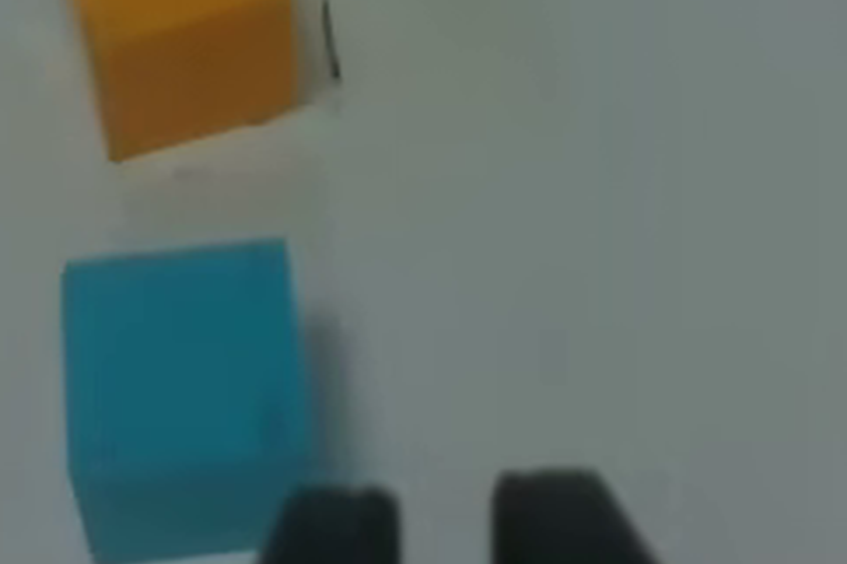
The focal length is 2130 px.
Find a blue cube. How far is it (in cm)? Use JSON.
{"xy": [180, 397], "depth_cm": 35.1}
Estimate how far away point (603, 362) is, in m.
0.396
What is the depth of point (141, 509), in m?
0.356
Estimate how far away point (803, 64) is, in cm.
43.8
